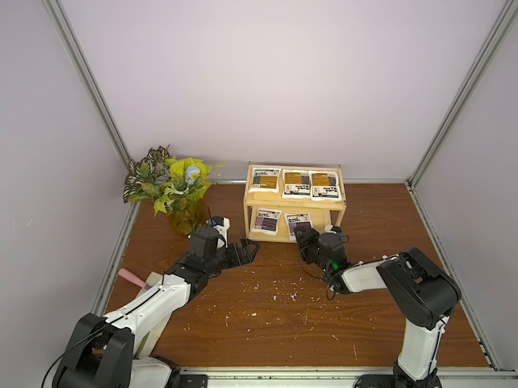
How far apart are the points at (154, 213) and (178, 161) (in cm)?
20.5
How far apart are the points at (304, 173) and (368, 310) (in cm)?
47.2
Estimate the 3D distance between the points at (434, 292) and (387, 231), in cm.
59.0
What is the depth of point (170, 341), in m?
0.846
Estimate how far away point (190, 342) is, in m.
0.838
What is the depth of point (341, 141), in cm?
110.8
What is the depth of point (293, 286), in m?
0.943
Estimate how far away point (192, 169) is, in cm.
92.4
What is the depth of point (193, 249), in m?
0.670
